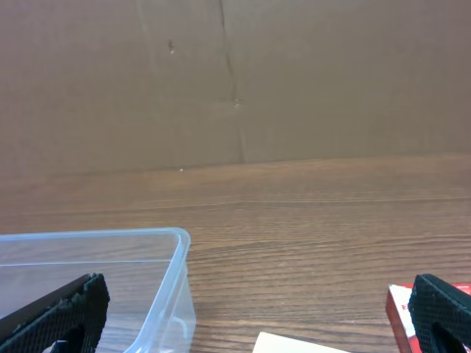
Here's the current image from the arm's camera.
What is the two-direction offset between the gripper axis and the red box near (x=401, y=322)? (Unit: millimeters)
Right by 119 mm, down by 143 mm.
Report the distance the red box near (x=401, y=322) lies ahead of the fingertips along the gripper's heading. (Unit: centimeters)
~11.2 cm.
